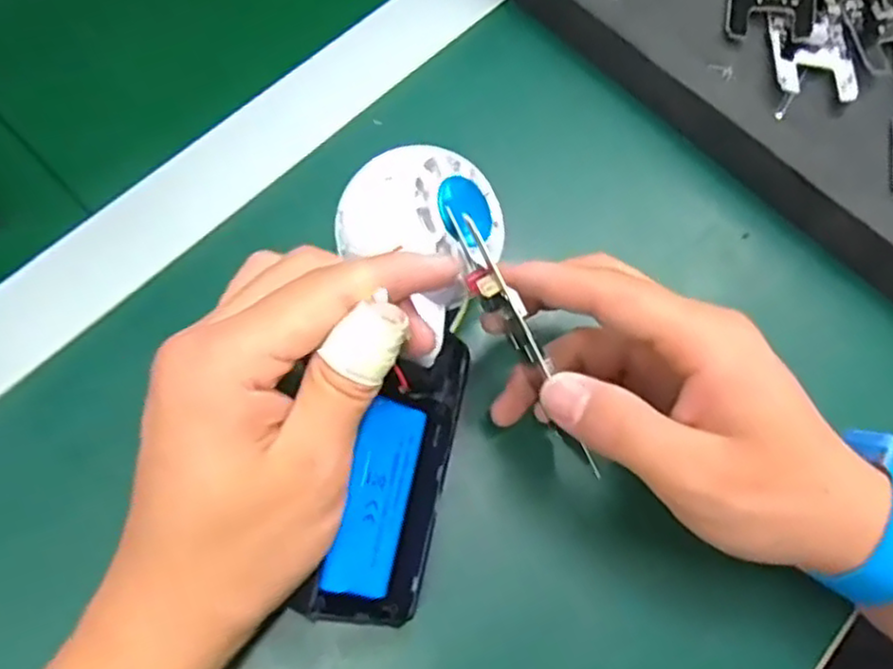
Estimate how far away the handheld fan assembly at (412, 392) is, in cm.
26.6
